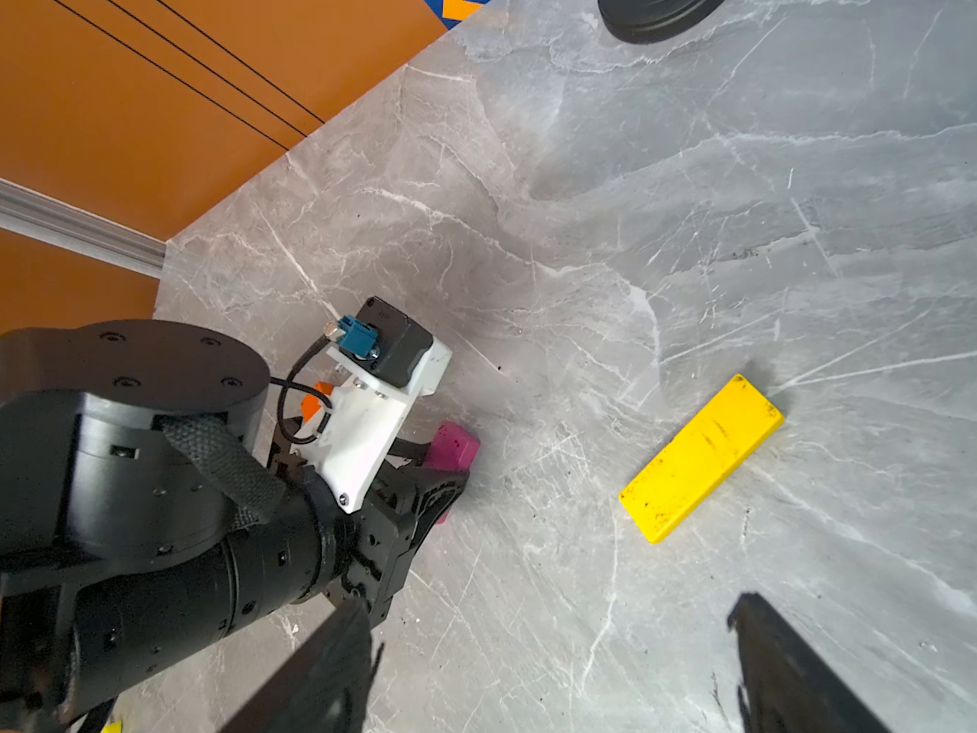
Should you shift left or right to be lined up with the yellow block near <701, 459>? Right
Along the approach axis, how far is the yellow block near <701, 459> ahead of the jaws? Approximately 13.4 centimeters
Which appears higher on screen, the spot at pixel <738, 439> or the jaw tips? The spot at pixel <738, 439>
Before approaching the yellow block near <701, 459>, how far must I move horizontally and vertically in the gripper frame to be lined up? Right: 7.4 centimeters, down: 6.8 centimeters
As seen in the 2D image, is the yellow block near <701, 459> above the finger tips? Yes
